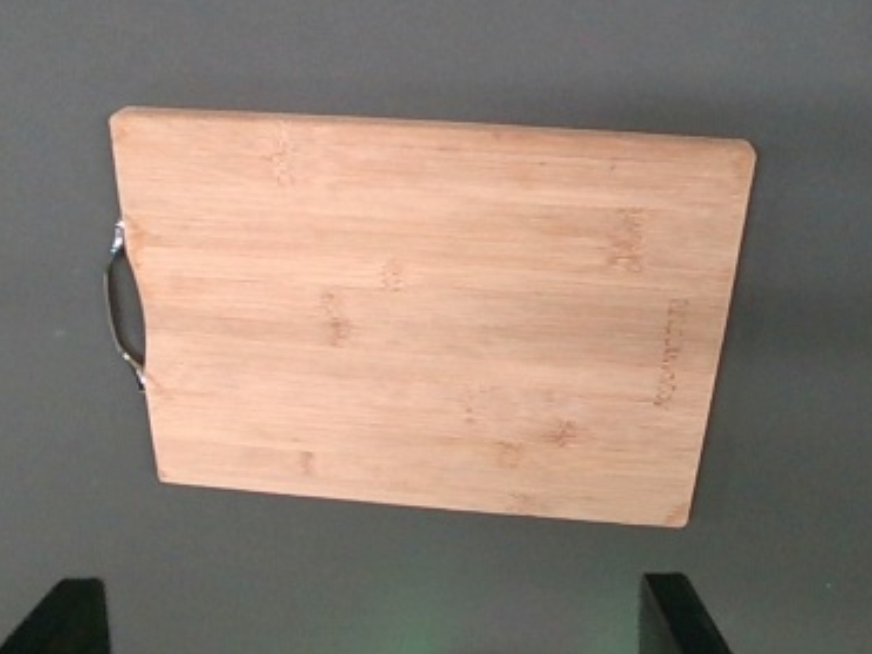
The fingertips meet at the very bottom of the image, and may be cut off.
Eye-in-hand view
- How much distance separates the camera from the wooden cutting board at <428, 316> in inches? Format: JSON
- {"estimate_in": 19.8}
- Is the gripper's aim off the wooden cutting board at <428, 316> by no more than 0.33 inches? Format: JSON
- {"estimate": false}
